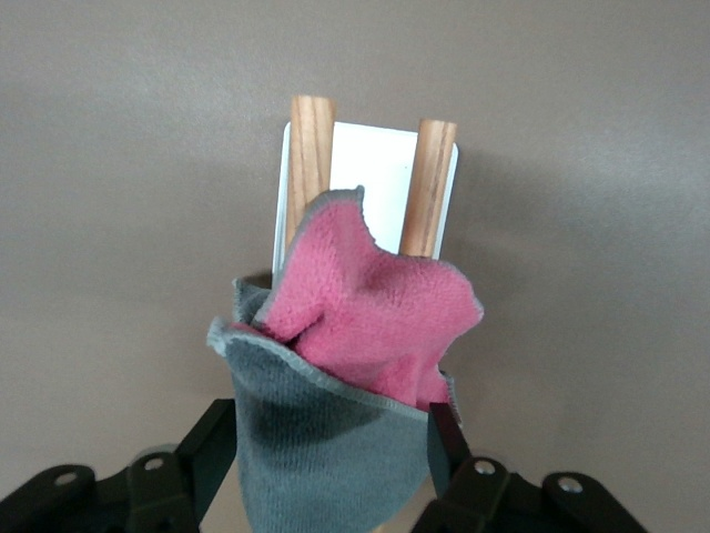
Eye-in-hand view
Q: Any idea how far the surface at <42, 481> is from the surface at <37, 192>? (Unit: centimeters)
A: 24.5 centimetres.
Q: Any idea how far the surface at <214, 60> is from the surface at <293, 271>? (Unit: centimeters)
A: 18.7 centimetres.
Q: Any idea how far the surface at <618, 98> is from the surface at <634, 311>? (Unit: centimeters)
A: 14.0 centimetres.
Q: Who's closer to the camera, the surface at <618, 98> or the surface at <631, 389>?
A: The surface at <618, 98>.
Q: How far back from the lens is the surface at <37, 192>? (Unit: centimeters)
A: 27.9 centimetres.
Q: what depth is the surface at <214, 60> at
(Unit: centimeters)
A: 25.6 centimetres.
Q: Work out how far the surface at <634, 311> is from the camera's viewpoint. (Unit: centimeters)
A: 29.1 centimetres.
